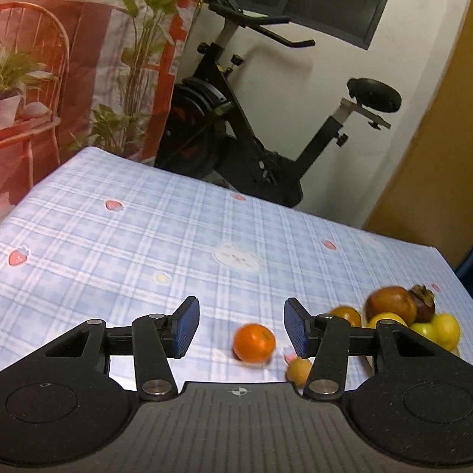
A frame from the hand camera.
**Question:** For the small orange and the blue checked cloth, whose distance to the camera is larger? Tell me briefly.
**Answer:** The blue checked cloth is more distant.

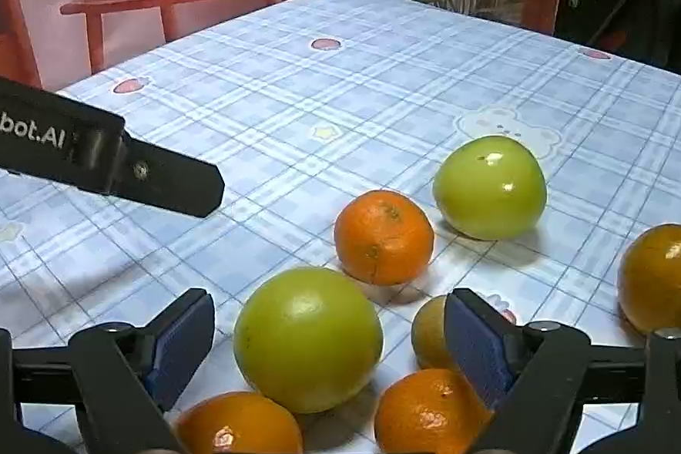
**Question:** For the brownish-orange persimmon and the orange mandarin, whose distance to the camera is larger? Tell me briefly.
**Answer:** The orange mandarin is more distant.

